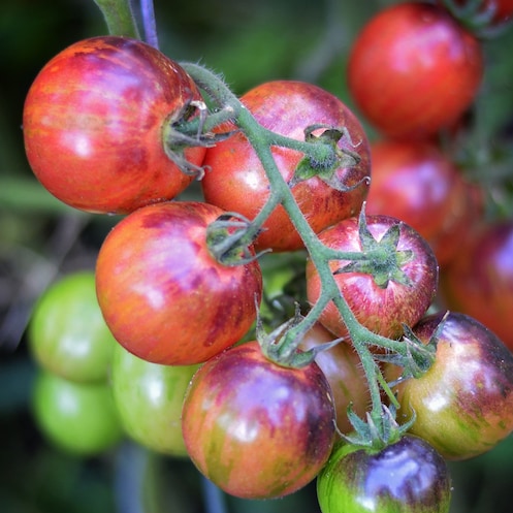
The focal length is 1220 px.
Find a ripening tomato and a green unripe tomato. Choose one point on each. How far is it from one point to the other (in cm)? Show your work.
Ripening tomato: pixel (108, 125), depth ≈ 25.1 cm
Green unripe tomato: pixel (385, 497), depth ≈ 25.1 cm
Gap across the image ≈ 9.5 cm
Depth gap = 25.1 − 25.1 = 0.0 cm
Total distance = √(gap across the image² + depth gap²) = √(9.5² + 0.0²) = 9.5 cm
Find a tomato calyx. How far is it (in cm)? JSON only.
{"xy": [380, 256], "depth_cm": 25.1}
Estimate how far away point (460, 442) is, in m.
0.27
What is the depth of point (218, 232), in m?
0.25
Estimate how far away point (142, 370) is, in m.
0.30
